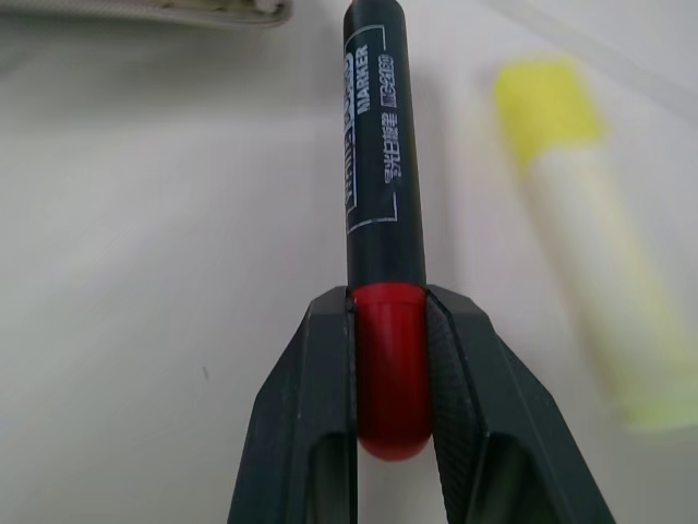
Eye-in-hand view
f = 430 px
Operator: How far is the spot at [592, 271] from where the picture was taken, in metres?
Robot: 0.111 metres
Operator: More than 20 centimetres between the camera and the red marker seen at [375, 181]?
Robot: no
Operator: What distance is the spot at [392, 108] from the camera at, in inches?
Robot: 4.1 inches
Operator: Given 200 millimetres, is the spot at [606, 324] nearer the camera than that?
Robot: yes
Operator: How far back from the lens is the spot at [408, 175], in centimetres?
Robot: 9.9 centimetres
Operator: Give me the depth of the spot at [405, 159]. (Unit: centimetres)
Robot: 10.0 centimetres
